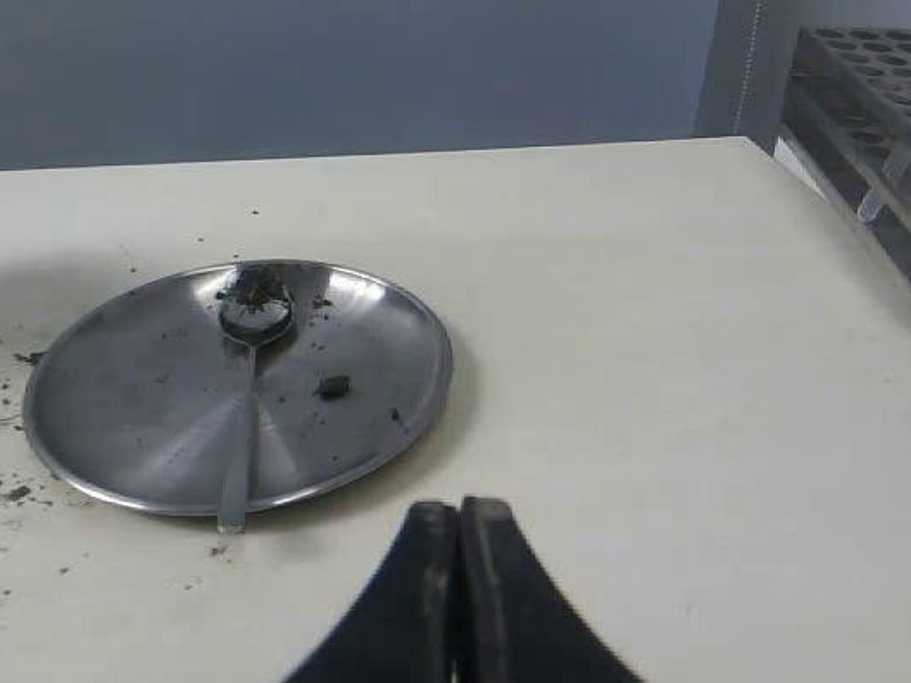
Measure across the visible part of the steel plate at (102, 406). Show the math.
True size ~ 19.9 cm
Edges: (48, 467), (428, 307)
Size in pixels = sqrt((428 - 48)**2 + (467 - 307)**2) = 412 px
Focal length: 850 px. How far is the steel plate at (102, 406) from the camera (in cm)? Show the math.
Depth = focal length * true size / size in pixels = 850 * 19.9 / 412 = 41.1 cm
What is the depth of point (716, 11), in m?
0.934
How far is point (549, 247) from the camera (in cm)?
56.4
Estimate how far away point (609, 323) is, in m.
0.491
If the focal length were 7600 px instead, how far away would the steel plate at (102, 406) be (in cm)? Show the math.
Depth = focal length * true size / size in pixels = 7600 * 19.9 / 412 = 367.1 cm
